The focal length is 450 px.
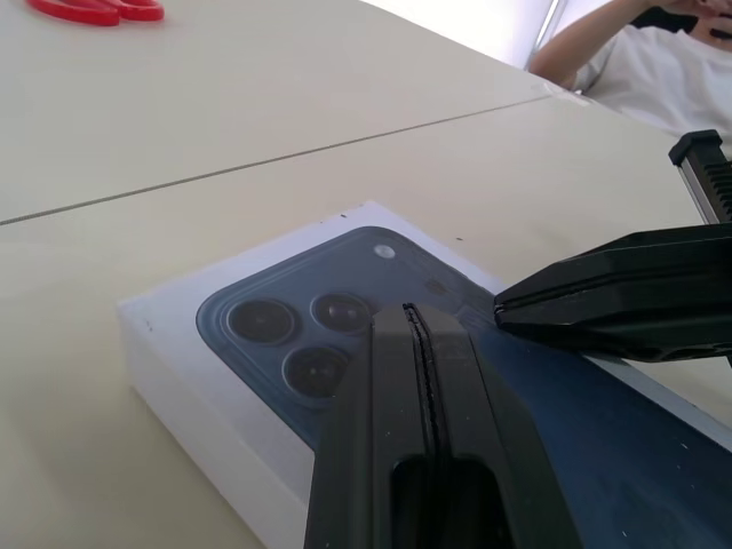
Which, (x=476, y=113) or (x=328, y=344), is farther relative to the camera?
(x=476, y=113)

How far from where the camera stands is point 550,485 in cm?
5.8

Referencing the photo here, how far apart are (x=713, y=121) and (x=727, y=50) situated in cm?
12.0

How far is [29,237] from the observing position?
0.16 meters

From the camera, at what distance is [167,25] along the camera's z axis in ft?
1.18

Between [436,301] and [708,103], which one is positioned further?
[708,103]

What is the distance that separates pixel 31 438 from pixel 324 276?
8.6 centimetres

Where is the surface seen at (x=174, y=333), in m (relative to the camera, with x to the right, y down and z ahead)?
(-0.045, 0.014, 0.106)

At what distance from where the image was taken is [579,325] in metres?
0.12

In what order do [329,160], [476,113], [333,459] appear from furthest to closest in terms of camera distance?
[476,113] → [329,160] → [333,459]

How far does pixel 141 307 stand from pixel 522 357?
10.3cm

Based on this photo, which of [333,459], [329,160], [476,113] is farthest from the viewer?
[476,113]

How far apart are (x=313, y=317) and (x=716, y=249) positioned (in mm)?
106

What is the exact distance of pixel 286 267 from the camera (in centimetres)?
13.1

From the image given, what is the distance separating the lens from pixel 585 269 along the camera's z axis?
0.405 feet

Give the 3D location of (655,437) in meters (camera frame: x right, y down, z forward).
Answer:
(0.074, 0.041, 0.113)

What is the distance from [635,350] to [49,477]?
15.7 centimetres

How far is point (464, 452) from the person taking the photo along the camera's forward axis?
59mm

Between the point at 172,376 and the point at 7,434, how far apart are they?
0.172ft

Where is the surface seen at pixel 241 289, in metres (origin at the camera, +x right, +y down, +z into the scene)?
(-0.033, 0.004, 0.121)

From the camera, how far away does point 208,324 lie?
0.361ft

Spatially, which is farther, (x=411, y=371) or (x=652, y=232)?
(x=652, y=232)

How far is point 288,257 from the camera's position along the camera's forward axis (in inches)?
5.28
